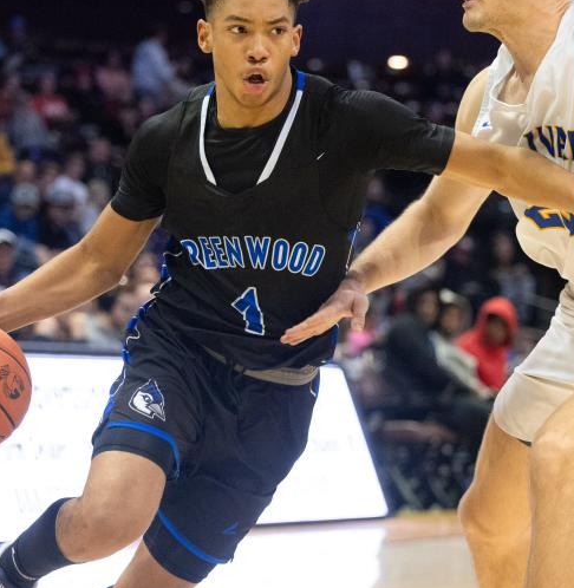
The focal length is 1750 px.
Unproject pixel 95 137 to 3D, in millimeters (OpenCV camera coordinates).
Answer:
(-1952, -1592, 17752)

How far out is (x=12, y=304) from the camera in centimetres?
426

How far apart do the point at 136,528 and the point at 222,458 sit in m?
0.35

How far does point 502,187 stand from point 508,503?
82 cm

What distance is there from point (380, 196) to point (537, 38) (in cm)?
1498

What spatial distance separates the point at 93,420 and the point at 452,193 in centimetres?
477

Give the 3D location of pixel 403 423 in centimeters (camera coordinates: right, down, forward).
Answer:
(72, 80, 1087)

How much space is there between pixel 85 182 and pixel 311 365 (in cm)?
1198

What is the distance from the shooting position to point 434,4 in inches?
977

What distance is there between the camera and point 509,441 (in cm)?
419

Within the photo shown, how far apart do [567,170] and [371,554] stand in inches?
203

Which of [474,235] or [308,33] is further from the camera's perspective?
[308,33]

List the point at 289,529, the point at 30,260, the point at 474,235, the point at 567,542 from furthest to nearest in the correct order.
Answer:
the point at 474,235 → the point at 30,260 → the point at 289,529 → the point at 567,542

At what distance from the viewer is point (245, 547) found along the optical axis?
9.00 meters

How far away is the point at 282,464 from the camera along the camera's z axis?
413 cm

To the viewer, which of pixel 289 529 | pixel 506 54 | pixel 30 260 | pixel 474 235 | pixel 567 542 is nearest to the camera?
pixel 567 542

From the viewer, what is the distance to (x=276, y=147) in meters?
4.02

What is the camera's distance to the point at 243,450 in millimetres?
4087

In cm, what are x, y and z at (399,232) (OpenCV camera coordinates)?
(28, -15, 436)

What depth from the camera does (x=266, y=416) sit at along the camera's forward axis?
410 centimetres

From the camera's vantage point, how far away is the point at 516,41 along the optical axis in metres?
4.11

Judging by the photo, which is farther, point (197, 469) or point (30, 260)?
point (30, 260)
